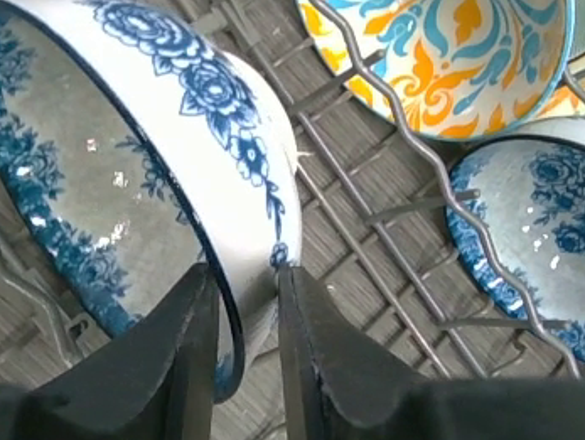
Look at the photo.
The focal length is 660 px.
[request] Please tell me the depth of the point at [341, 154] as seen from the camera. Use m. Round it.
[reply] 0.30 m.
[request] Is the distance from the camera to the point at [265, 391] greater than the distance to the point at [488, 302]?
[reply] No.
[request] What's the distance to the point at [179, 351] from the camera position (m)? Round it.
[reply] 0.09 m.
[request] How much farther into the scene does the point at [513, 361] lie than the point at [225, 98] (m)? Round it.
[reply] 0.17 m.
